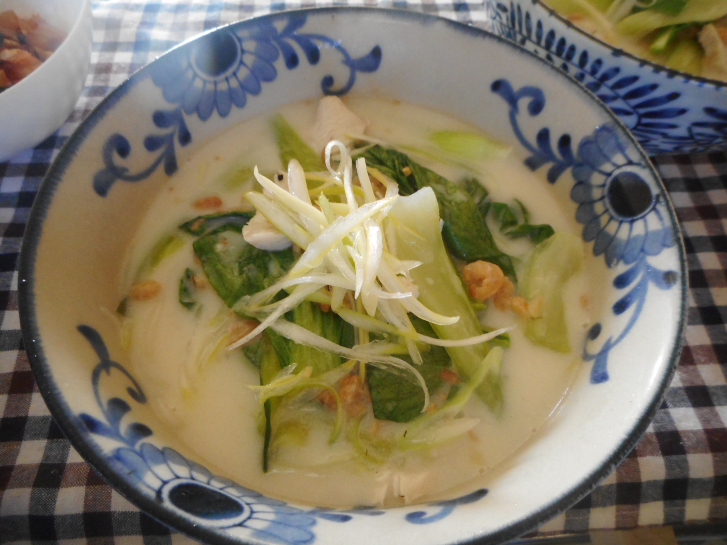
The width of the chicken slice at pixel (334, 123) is 17 mm.
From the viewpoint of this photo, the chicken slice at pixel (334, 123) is 196 mm away.
